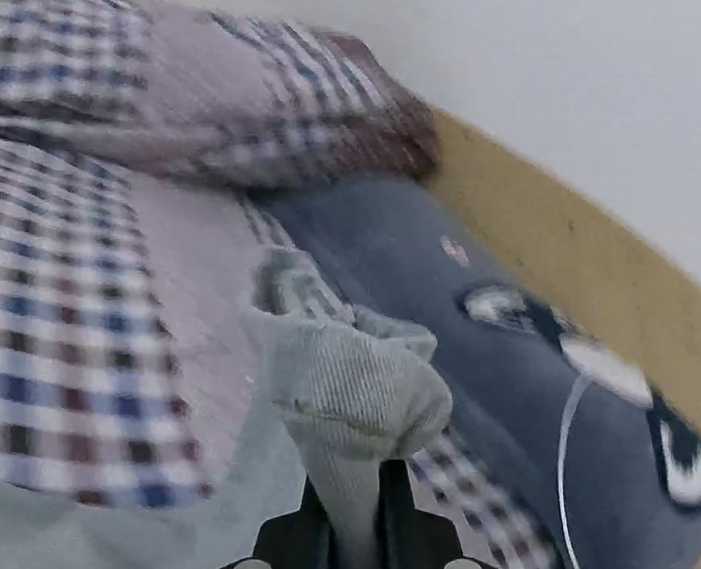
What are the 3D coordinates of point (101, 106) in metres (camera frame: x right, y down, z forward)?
(-0.362, -0.272, 0.636)

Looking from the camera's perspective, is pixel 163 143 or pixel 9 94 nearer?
pixel 9 94

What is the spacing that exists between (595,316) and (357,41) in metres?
0.89

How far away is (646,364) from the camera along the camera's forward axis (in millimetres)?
712

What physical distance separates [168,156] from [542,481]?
714 millimetres

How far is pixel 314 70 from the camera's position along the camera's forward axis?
86.7cm

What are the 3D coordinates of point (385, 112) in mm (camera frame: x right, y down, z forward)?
(67, -341, 939)

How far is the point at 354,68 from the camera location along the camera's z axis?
92.6 centimetres

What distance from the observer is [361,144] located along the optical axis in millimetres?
954

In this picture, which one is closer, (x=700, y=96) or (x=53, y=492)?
(x=53, y=492)

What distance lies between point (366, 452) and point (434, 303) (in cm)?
61.7

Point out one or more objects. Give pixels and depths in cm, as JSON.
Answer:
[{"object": "headboard", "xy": [619, 272], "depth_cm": 78.9}, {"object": "grey plush pillow", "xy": [523, 385], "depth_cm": 55.6}]

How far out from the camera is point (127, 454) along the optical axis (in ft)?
1.07

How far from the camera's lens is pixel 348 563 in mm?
91

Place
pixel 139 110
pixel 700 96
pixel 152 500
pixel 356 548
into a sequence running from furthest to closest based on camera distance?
pixel 700 96, pixel 139 110, pixel 152 500, pixel 356 548

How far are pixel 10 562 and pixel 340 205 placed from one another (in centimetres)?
82.3

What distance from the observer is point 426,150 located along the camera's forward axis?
3.456 ft

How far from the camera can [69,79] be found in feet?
1.91
